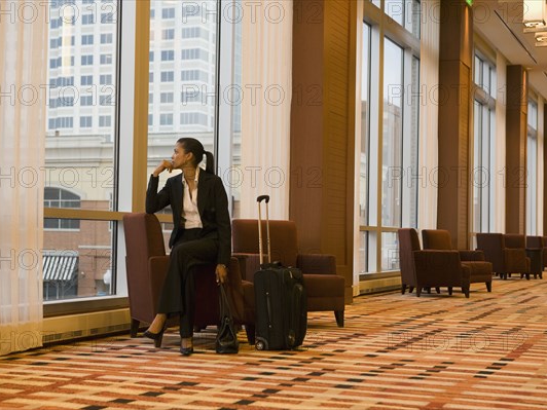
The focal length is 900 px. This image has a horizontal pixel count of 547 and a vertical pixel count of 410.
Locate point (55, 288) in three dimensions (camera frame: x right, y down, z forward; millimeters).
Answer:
(-1582, 603, 6524)

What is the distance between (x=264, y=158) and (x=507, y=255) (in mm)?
9455

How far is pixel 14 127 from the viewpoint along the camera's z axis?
5.57m

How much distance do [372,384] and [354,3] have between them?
6.48 metres

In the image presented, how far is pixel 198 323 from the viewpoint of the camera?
6056 millimetres

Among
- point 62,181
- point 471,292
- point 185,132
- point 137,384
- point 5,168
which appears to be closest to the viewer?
point 137,384

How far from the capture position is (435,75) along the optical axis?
14.7 m

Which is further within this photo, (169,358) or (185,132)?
(185,132)

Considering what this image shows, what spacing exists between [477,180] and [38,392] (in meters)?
16.7

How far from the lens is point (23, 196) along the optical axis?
5610mm

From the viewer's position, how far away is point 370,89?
1274 centimetres

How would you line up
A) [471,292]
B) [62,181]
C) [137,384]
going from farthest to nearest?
[471,292] → [62,181] → [137,384]

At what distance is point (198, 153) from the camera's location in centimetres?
603

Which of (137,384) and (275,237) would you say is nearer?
(137,384)

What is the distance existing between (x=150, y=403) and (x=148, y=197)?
2289 millimetres

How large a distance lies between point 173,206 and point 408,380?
2.12 meters

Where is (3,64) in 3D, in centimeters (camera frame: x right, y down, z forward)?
(-164, -85, 547)

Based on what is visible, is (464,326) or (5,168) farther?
(464,326)

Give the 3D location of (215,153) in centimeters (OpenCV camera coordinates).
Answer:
(-57, -50, 877)

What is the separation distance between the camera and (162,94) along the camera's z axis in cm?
789

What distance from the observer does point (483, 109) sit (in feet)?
65.4

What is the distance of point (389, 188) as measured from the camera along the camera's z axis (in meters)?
13.6

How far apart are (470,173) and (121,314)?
10.2 metres
